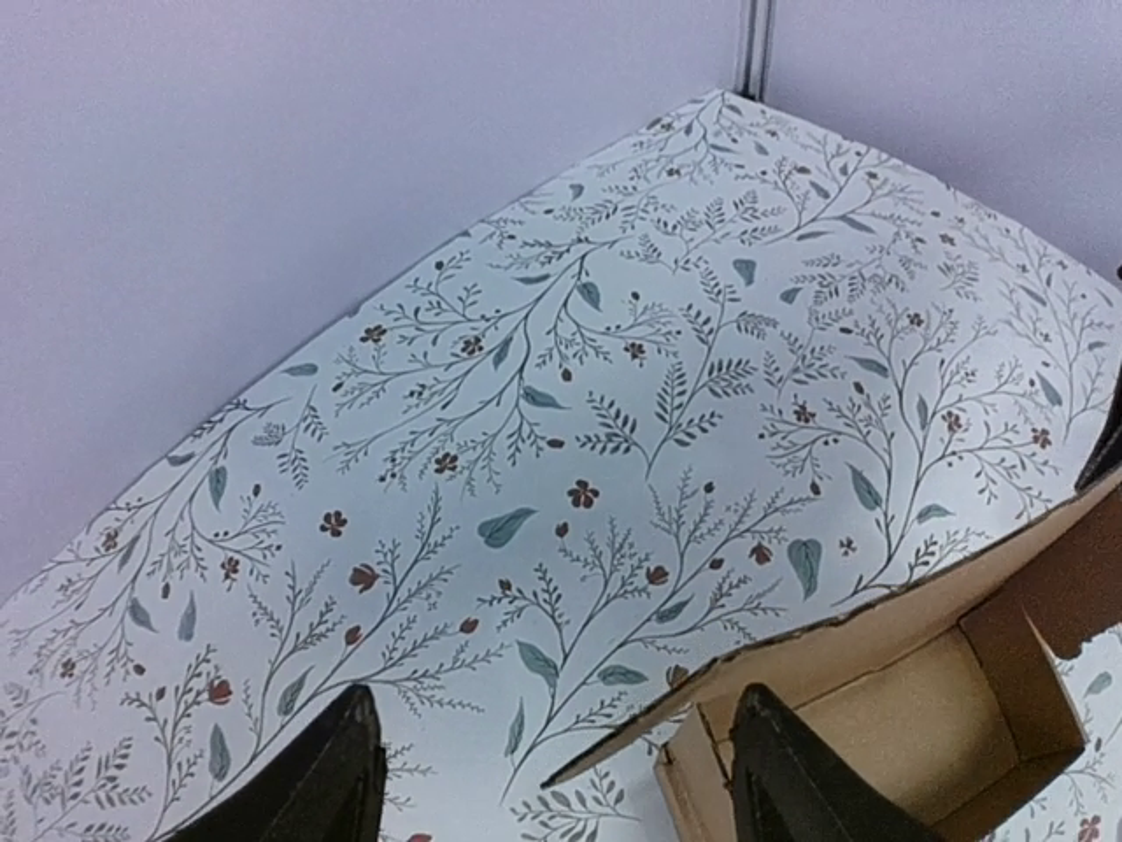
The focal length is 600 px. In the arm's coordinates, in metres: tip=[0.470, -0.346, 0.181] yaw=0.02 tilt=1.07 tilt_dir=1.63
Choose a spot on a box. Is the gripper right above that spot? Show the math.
Box: pixel (933, 688)
Going straight down, the gripper lands at: (587, 767)
Error right in the image ≈ 0.174 m
Error up in the image ≈ 0.018 m
Image right, in the arm's axes = (cos(yaw), sin(yaw)) = (cos(0.02), sin(0.02)) = (1.000, 0.020)
Image up, in the arm's axes = (-sin(yaw), cos(yaw)) = (-0.020, 1.000)
Move = error right * image right + error up * image up = 0.174 * (1.000, 0.020) + 0.018 * (-0.020, 1.000) = (0.174, 0.021) m
Goal = tip + move = (0.470, -0.346) + (0.174, 0.021) = (0.644, -0.325) m
Length of the move = sqrt(0.174^2 + 0.021^2) = 0.175 m
Lined up (within 0.02 m)? 0.175 >= 0.02, so no
